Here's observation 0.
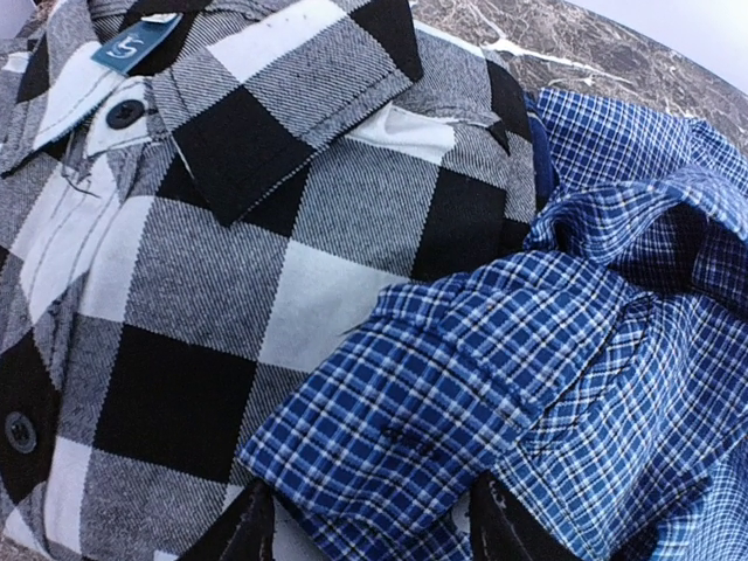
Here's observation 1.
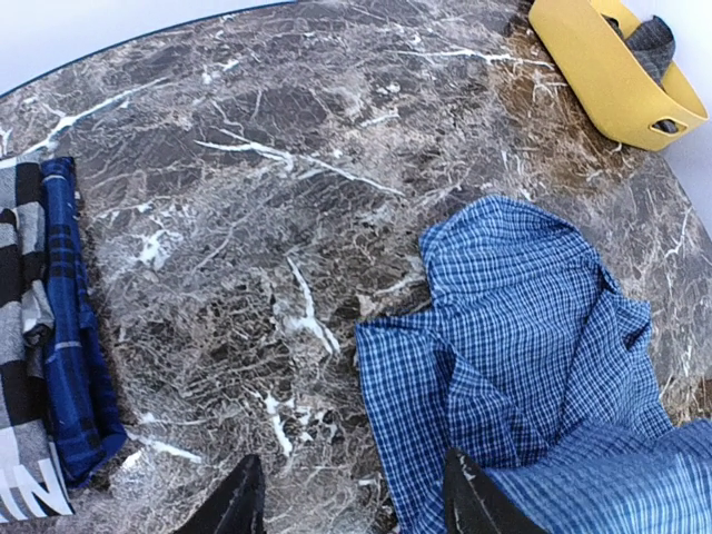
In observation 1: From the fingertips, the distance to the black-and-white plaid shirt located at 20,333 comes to 0.20m.
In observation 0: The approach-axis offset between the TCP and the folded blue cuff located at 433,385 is 0.01m.
